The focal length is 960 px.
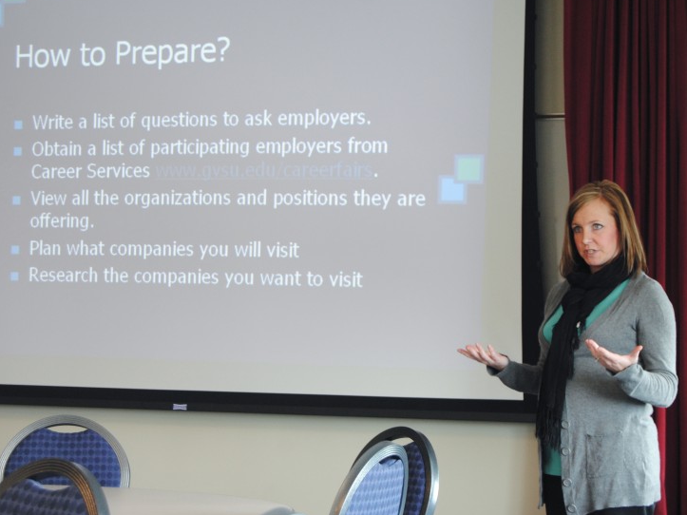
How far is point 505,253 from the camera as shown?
12.7 feet

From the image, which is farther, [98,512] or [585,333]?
[585,333]

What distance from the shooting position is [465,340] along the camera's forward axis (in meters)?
3.86

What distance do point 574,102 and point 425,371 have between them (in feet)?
4.01

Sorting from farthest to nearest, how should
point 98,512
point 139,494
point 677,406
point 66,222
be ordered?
point 66,222 → point 677,406 → point 139,494 → point 98,512

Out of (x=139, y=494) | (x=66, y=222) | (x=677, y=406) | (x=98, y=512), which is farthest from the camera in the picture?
(x=66, y=222)

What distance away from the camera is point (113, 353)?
13.7 ft

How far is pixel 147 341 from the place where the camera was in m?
4.16

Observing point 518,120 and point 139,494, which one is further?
point 518,120

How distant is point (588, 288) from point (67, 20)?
2728mm

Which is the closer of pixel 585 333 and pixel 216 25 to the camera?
pixel 585 333

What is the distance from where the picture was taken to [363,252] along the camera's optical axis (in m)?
3.99

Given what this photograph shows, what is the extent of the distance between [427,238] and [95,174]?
4.97 feet

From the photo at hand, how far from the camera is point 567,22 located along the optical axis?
3788 mm

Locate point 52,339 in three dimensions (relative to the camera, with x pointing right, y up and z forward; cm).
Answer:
(-128, -36, 424)

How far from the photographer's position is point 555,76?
156 inches

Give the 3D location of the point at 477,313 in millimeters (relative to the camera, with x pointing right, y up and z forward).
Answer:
(536, -222, 3857)

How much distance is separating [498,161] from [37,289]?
82.4 inches

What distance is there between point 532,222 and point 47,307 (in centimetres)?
213

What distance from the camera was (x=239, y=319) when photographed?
13.4ft

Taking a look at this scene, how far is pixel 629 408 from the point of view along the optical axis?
107 inches

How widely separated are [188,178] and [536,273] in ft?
5.05

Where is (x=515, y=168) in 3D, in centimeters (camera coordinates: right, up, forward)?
(69, 36, 387)
